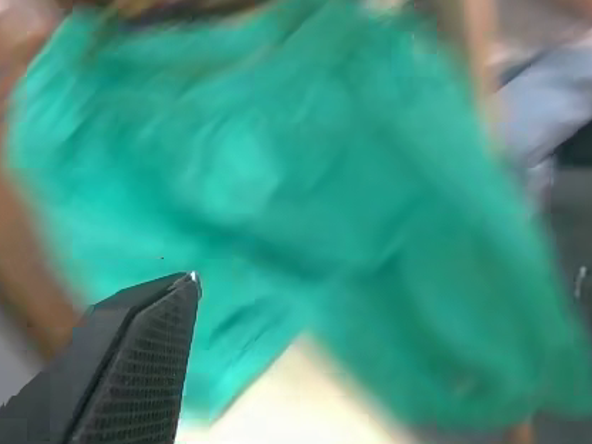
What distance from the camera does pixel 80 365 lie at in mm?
71

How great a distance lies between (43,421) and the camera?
0.064m

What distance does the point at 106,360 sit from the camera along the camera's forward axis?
0.236 ft

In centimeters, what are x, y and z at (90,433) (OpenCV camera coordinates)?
(-2.3, 2.4, 6.4)

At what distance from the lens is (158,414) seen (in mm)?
84

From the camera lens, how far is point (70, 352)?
0.074 meters

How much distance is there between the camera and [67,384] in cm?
6.8

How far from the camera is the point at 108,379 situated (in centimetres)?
7.0

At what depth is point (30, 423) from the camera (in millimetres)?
64

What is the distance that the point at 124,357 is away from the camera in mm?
74
